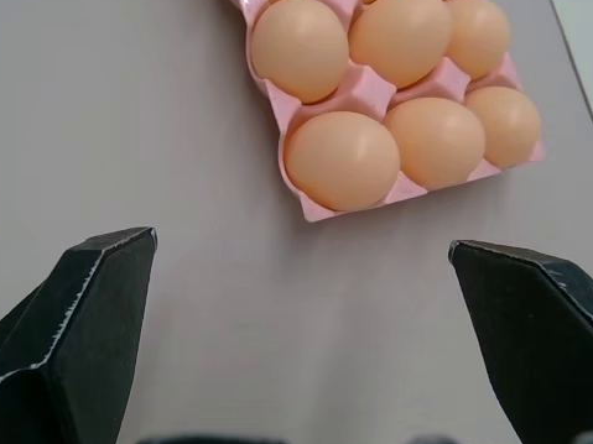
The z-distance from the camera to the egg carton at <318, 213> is 0.18 meters.
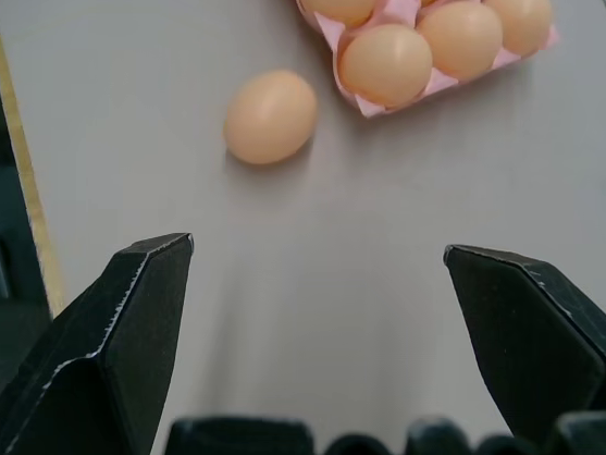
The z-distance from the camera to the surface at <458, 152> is 0.24 meters.
